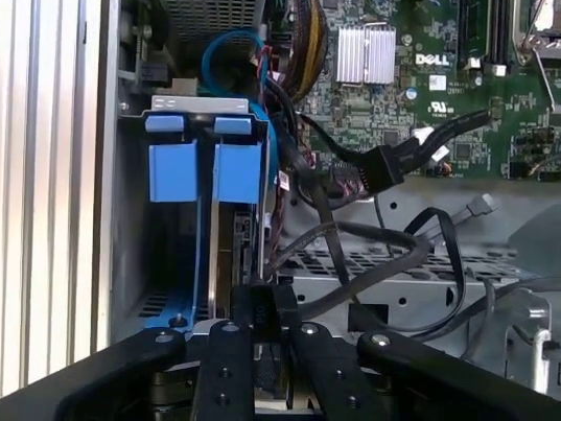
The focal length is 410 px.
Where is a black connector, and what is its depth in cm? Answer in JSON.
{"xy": [380, 172], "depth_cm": 29.8}
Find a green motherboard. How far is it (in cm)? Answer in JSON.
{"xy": [437, 91], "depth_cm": 32.1}
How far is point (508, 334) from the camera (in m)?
0.204
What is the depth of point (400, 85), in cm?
31.7
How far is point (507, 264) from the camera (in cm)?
29.5
